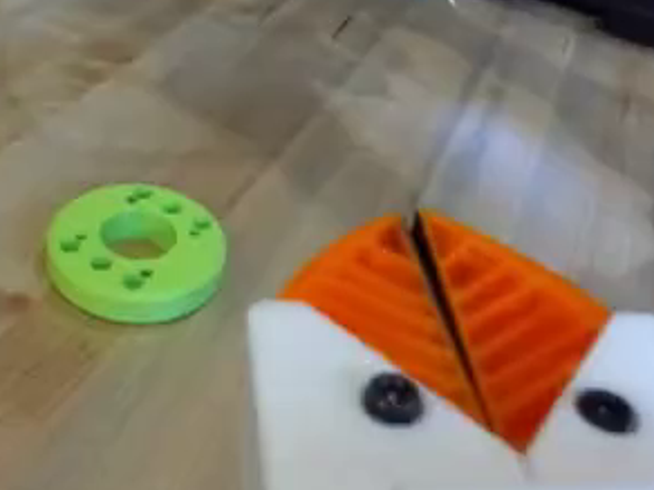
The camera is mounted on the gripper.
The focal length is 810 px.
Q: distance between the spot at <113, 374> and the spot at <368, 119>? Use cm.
approx. 28.5 centimeters

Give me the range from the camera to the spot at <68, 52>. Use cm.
approx. 55.9 centimeters

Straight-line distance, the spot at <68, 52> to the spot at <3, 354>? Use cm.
approx. 28.7 centimeters

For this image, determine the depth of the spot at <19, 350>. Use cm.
approx. 34.9 centimeters

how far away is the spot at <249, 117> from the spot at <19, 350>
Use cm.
approx. 24.6 centimeters

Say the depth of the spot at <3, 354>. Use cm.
approx. 34.5 centimeters

